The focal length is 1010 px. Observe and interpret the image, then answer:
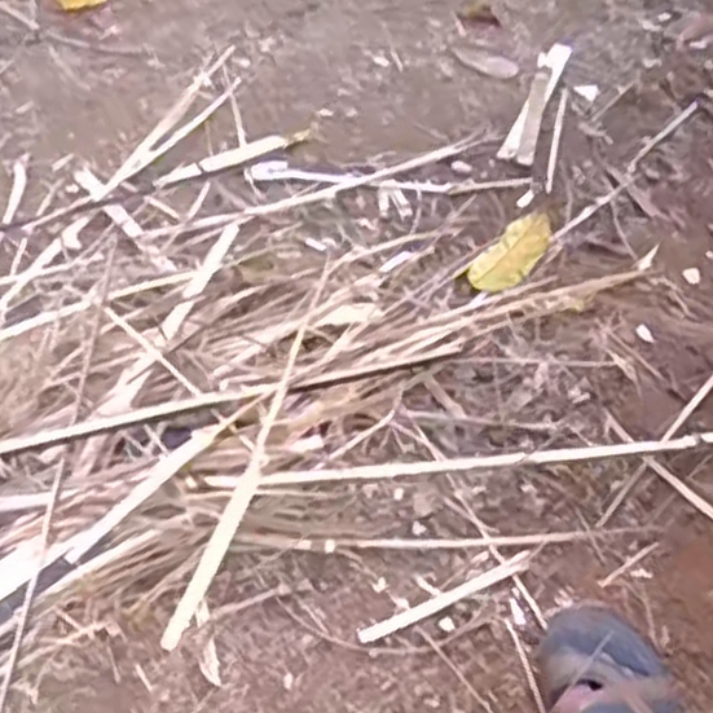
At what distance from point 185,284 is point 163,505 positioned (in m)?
0.261

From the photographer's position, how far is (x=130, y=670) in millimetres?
831

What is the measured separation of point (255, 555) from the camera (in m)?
0.912

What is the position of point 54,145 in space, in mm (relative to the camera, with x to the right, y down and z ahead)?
(-372, -260, 1258)

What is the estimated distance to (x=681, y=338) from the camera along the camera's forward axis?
112.7cm

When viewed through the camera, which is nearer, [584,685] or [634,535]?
[584,685]

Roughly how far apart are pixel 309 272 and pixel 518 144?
1.354 feet

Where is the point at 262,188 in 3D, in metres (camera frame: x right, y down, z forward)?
(-0.114, -0.204, 1.228)

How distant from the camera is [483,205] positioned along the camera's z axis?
127.4 cm

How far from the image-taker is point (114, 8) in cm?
146.4

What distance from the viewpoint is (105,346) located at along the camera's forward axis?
96.2cm

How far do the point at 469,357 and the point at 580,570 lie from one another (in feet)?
0.899

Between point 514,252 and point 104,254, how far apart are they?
1.547 feet

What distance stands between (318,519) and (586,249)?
54.1 centimetres

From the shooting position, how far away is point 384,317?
1103mm

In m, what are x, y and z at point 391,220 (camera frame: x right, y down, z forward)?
(0.043, -0.167, 1.242)

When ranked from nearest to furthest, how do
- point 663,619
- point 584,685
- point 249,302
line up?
point 584,685 → point 663,619 → point 249,302

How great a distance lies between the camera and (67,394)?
0.928 m

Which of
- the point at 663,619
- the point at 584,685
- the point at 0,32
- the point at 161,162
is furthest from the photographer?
the point at 0,32

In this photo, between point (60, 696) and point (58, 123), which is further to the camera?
point (58, 123)

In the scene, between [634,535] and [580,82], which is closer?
[634,535]

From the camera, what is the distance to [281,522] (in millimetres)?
904

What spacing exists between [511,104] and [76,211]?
59.9 centimetres
